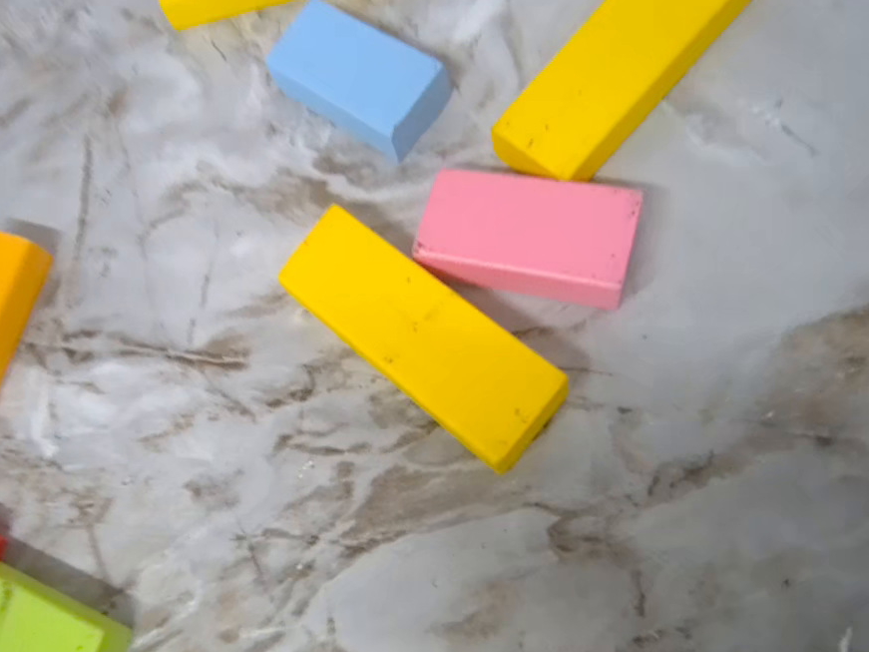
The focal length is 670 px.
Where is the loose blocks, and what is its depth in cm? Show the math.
Location: (424, 336)
Endpoints: (303, 241), (541, 432)
Apparent size = √((541 − 303)² + (432 − 241)²) = 305 px
Actual size ≈ 9.1 cm
Depth = focal length × actual size ÷ apparent size = 670 × 9.1 ÷ 305 = 20.0 cm
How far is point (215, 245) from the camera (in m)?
0.241
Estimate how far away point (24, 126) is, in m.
0.287
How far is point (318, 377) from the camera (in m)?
0.216
